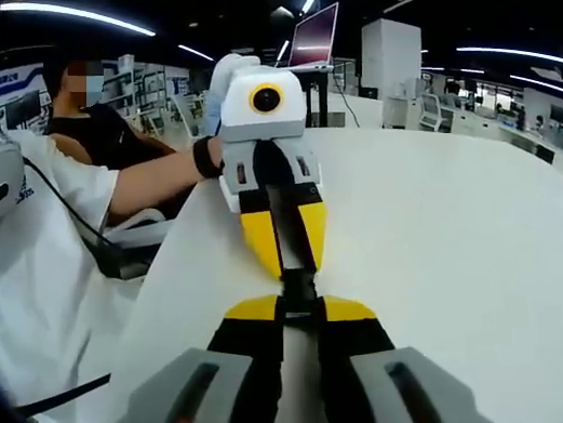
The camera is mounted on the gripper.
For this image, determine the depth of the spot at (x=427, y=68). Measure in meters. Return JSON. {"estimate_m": 3.613}
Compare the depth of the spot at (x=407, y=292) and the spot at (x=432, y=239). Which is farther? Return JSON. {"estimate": "spot at (x=432, y=239)"}
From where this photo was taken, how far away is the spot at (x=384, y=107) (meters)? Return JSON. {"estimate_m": 3.928}
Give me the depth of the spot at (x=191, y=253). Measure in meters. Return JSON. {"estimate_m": 0.174}
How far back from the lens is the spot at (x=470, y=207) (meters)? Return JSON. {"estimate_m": 0.200}
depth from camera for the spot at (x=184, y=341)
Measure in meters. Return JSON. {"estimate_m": 0.106}
